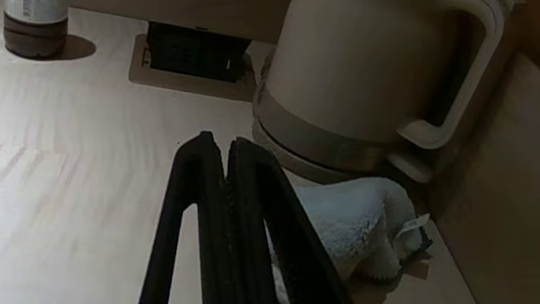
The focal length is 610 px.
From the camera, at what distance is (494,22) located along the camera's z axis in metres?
0.435

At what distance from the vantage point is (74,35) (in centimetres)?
65.7

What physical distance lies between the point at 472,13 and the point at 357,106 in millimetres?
103

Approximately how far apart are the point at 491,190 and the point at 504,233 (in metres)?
0.034

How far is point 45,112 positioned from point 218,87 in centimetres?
19.0

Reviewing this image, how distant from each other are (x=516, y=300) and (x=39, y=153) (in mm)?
356

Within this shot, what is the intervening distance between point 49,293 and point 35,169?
0.129 m

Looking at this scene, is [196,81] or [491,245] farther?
[196,81]

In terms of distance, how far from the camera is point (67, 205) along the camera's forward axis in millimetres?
419

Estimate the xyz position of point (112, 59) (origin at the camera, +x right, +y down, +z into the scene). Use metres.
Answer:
(-0.168, -0.098, 0.631)

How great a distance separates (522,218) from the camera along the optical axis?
1.384 feet

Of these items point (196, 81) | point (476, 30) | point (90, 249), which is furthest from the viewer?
point (196, 81)

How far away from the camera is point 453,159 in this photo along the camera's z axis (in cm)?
50.4

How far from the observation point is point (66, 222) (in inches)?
15.96

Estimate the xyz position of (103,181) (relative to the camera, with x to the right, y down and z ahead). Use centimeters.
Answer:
(-12.9, 2.3, 45.4)

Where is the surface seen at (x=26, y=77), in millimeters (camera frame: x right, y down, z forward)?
(-232, -71, 556)

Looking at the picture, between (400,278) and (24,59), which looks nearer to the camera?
(400,278)

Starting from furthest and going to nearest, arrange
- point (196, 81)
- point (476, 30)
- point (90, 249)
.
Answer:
point (196, 81) > point (476, 30) > point (90, 249)

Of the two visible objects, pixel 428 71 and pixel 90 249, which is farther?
pixel 428 71

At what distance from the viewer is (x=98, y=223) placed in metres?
0.413

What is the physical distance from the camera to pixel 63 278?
14.19 inches

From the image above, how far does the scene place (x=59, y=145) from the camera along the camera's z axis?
0.479 m

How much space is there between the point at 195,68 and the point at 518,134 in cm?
33.3
